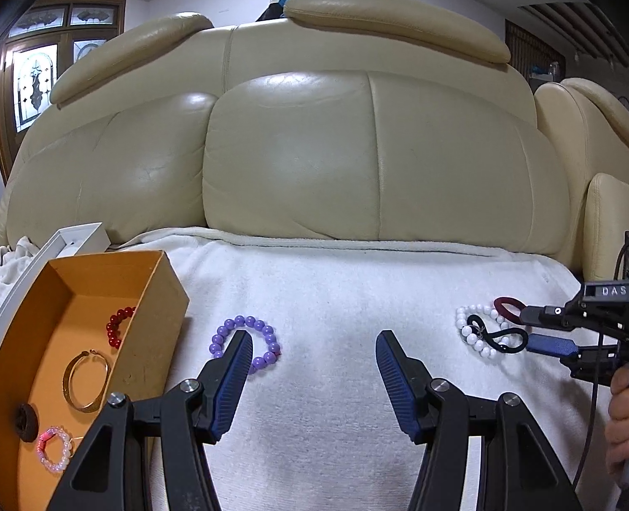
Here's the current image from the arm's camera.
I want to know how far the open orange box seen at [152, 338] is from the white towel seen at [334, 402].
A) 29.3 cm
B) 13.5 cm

B

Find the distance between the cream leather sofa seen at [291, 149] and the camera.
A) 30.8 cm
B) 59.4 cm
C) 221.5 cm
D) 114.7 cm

A

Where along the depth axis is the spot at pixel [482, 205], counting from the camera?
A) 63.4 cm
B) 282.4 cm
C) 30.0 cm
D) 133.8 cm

C

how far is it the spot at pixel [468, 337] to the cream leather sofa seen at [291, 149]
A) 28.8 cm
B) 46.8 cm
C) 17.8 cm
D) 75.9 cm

A

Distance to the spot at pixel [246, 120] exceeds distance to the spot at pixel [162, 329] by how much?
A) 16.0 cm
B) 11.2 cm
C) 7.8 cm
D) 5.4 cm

A

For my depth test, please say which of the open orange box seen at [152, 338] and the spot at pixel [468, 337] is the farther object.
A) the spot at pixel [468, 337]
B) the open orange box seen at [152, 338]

A

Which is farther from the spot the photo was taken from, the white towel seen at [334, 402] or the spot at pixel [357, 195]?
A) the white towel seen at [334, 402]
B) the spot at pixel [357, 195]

B

